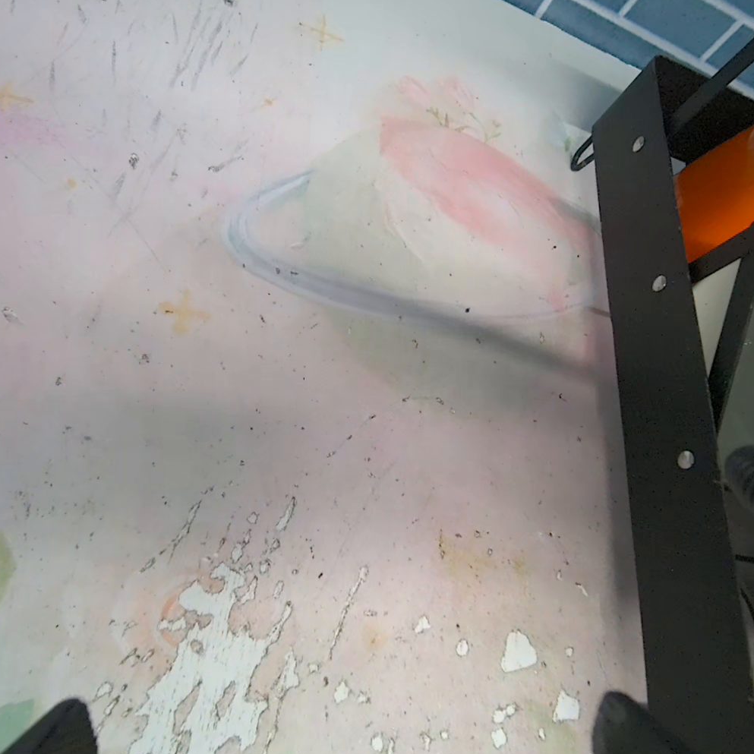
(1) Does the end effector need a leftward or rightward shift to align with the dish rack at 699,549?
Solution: Right.
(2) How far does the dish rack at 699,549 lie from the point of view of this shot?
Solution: ~9.2 inches.
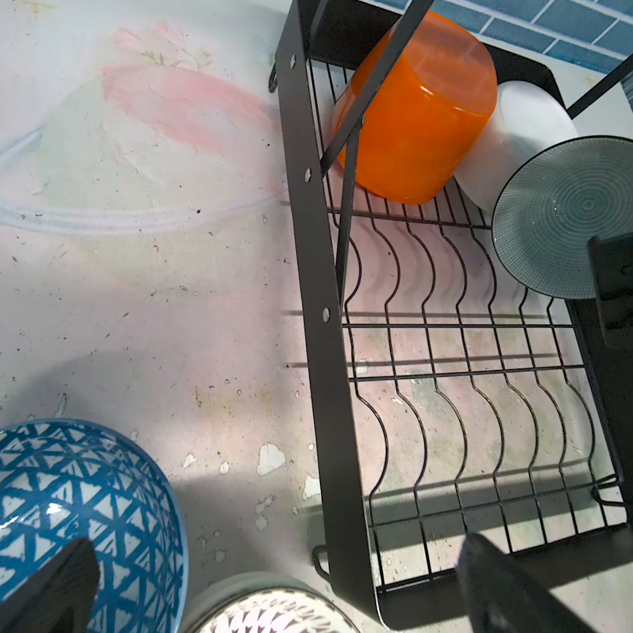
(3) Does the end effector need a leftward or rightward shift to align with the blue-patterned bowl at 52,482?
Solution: Left.
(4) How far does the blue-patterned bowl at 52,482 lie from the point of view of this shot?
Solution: ~7.3 inches.
